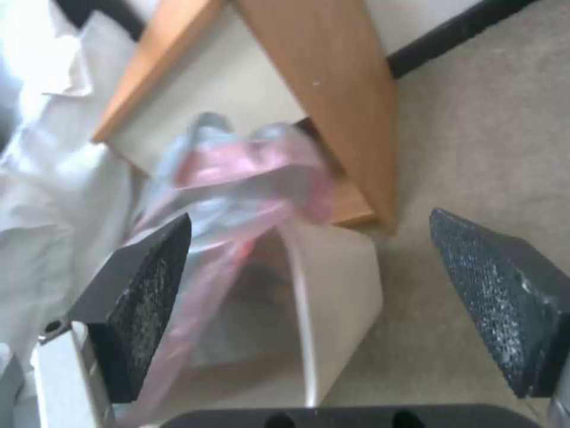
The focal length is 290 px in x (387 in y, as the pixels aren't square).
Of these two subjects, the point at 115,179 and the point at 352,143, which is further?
the point at 115,179

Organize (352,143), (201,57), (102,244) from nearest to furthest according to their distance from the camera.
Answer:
1. (201,57)
2. (352,143)
3. (102,244)

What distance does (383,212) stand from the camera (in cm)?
53.5

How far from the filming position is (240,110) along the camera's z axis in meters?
0.416

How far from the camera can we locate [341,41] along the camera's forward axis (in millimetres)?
499

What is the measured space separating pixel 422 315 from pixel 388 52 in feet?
1.523

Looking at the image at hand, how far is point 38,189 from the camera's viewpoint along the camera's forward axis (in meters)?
0.469

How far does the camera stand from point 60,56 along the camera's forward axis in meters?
0.583

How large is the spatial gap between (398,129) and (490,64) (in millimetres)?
193

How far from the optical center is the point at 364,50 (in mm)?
578

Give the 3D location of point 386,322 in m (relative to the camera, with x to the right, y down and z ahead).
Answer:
(0.182, 0.149, 0.518)

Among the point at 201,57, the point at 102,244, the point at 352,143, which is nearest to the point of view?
the point at 201,57

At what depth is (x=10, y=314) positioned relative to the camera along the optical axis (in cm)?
43.0

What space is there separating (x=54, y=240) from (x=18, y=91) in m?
0.312

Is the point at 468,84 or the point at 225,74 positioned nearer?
the point at 225,74

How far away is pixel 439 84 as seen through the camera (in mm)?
634

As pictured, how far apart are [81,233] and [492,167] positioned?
2.492ft

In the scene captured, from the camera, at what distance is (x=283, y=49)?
1.185 feet

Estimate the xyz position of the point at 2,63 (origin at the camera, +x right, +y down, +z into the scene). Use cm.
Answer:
(-58.3, -22.9, 58.5)

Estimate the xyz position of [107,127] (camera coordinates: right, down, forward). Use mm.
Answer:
(-301, -108, 481)

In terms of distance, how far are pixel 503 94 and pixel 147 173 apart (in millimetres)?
706

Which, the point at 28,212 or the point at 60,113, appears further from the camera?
the point at 60,113

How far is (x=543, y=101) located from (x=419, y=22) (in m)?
0.268
